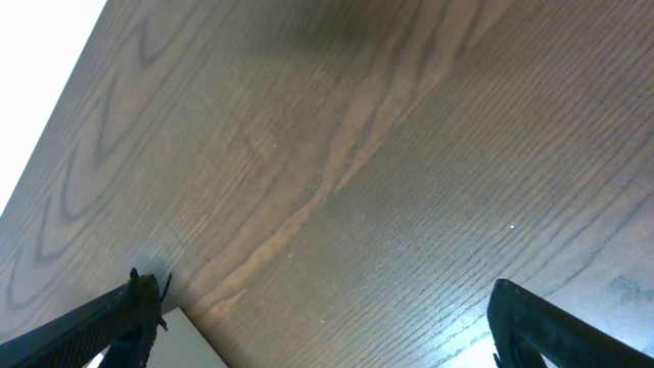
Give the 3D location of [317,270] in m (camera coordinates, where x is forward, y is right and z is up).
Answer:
(0.305, -0.006, -0.081)

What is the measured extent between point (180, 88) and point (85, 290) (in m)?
0.305

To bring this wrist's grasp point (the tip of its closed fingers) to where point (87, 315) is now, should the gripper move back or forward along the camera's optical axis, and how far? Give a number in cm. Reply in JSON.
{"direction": "back", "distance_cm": 2.6}

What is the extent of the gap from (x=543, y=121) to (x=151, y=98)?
373mm

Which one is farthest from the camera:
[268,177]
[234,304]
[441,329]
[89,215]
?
[89,215]

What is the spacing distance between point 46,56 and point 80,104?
0.059 m

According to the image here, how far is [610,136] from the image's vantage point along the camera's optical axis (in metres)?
0.218

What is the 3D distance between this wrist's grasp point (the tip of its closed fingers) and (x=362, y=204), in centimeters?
19.3

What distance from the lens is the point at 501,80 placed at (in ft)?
0.784

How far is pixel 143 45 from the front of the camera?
1.192 ft

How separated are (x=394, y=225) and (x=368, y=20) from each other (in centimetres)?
17.0

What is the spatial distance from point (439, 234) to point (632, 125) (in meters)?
0.142

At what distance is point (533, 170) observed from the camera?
0.772 ft

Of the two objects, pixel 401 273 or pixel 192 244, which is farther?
pixel 192 244

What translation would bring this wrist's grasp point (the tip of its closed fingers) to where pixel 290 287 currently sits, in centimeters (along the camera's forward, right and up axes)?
(22.3, -3.2, -6.6)

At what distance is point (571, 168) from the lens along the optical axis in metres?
0.227

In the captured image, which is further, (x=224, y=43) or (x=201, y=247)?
(x=201, y=247)

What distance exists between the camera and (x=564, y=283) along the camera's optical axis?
9.18 inches

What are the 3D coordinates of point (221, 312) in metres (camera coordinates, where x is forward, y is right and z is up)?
(0.351, -0.109, -0.138)

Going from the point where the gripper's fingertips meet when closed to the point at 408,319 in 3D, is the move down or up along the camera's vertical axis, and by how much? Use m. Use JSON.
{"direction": "down", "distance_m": 0.080}

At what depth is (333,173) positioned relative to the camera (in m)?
0.292

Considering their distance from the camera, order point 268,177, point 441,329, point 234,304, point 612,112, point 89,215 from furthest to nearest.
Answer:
point 89,215
point 234,304
point 268,177
point 441,329
point 612,112

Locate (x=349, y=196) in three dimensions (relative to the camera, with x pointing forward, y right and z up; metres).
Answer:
(0.289, 0.023, -0.012)

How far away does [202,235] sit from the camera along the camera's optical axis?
353mm

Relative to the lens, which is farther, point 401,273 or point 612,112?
point 401,273

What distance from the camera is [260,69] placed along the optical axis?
0.312m

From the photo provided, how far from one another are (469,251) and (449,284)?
3.1cm
